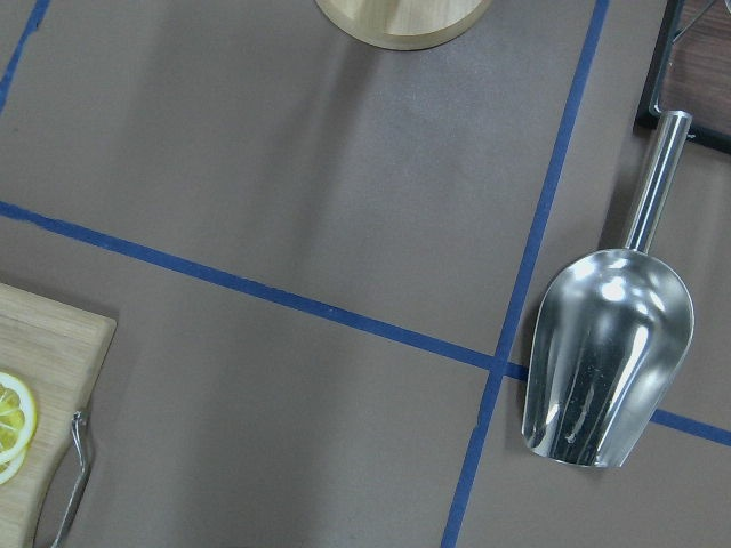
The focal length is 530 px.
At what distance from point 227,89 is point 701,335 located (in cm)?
38.0

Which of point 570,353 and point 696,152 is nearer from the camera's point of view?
point 570,353

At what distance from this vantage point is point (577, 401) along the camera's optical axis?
1.104 ft

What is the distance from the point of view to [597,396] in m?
0.33

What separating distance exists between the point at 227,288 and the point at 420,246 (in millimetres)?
138

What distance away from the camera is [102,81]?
0.38 meters

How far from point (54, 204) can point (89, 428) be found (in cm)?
15.7

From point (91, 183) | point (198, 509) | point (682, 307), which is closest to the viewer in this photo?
point (682, 307)

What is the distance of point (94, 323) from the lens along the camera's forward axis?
0.35m

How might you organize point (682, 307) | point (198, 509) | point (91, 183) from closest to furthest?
1. point (682, 307)
2. point (198, 509)
3. point (91, 183)

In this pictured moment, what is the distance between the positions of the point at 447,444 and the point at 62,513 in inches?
10.14

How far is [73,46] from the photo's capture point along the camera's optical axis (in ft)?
1.26

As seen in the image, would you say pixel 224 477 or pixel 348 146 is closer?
pixel 224 477

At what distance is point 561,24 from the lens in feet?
1.30

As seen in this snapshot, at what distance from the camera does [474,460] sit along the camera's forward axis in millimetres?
357

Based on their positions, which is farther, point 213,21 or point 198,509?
point 213,21

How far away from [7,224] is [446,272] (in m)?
0.31

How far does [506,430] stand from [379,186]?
0.19 metres

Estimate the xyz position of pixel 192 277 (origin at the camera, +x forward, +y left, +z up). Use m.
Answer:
(0.367, 0.121, -0.004)

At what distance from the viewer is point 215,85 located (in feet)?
1.26

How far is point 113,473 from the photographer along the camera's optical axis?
13.79 inches

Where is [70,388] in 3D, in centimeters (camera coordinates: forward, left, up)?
(34.1, 19.2, -7.5)

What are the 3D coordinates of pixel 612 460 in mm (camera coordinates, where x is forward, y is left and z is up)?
(336, -157, -120)
